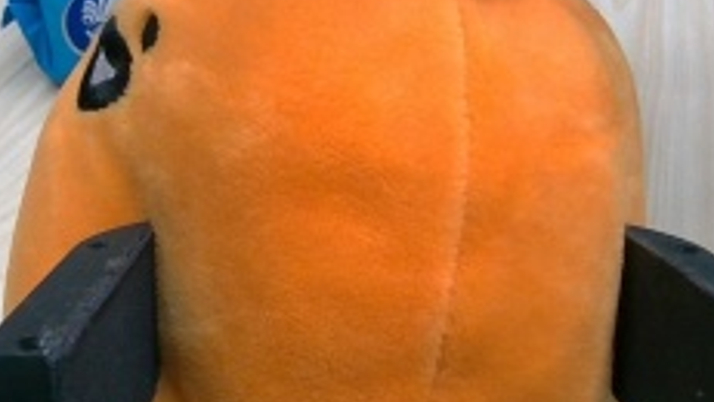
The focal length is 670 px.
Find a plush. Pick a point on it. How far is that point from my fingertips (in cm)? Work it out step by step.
Where the fingertips would meet: at (378, 267), depth ≈ 11.4 cm
Plush: at (347, 109), depth ≈ 7.2 cm
Forward = object depth − fingertip depth = 7.2 − 11.4 = -4.2 cm
Right of the fingertips ≈ -0.7 cm
Down from the fingertips ≈ -2.0 cm
Distance = √(forward² + right² + down²) = √((-4.2)² + (-0.7)² + (-2.0)²) = 4.7 cm
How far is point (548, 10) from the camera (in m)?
0.08
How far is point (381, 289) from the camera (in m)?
0.07
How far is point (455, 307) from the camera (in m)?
0.07
